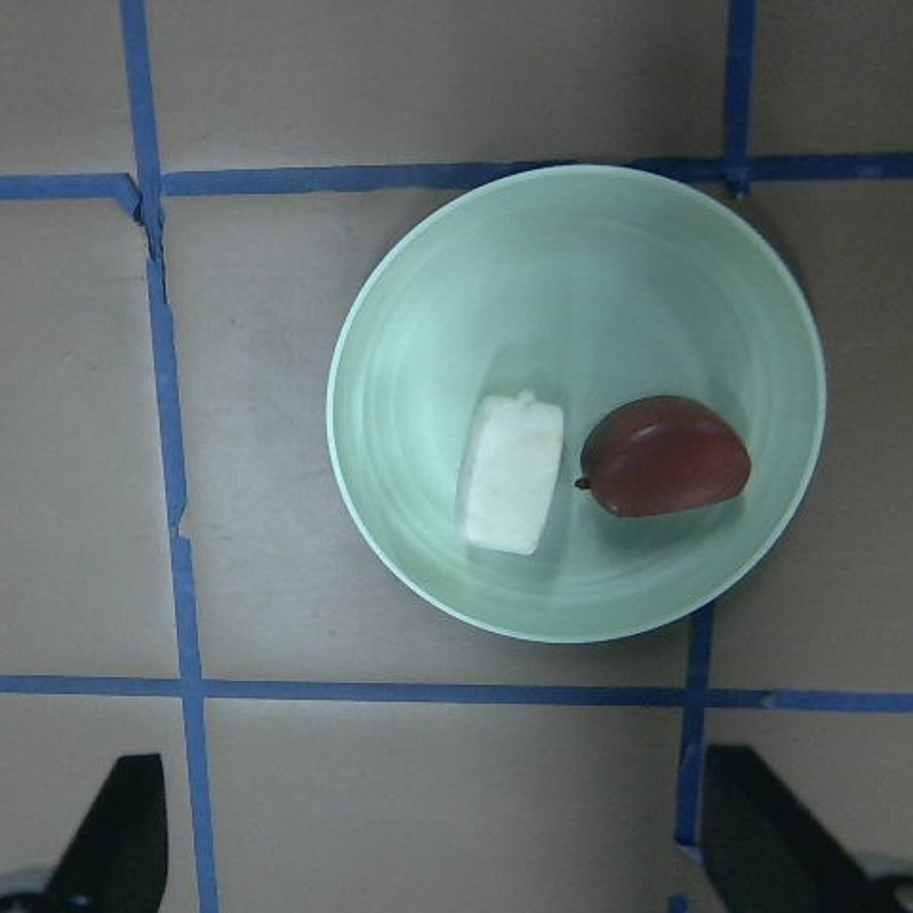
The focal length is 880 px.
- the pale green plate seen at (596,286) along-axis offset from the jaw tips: 0.22 m.
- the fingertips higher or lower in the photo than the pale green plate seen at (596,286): Lower.
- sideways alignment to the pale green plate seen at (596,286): Right by 0.08 m.
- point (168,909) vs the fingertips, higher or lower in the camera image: Lower.
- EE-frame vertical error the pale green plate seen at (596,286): Up by 0.11 m.
